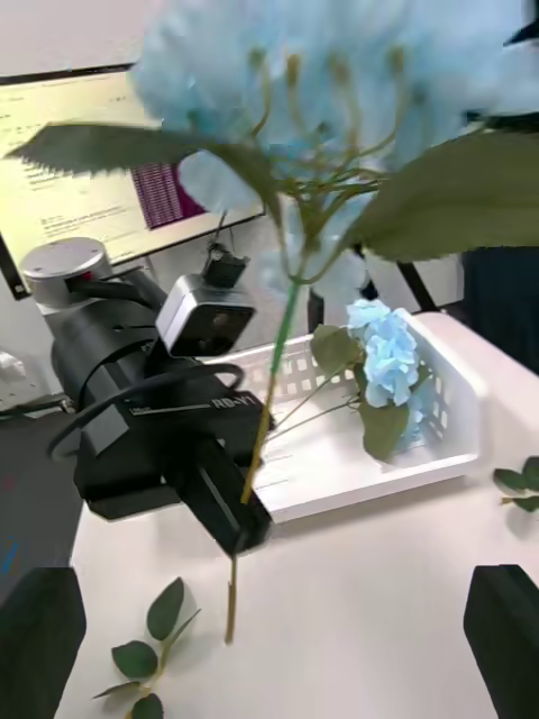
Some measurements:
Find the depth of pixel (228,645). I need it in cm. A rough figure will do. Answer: Close to 43 centimeters.
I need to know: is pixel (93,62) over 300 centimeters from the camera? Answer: No.
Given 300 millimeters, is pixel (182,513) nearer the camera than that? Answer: No.
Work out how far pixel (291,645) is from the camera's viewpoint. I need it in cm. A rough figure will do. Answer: The depth is 42 centimeters.
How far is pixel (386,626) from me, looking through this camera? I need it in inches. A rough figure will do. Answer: That's 17 inches.
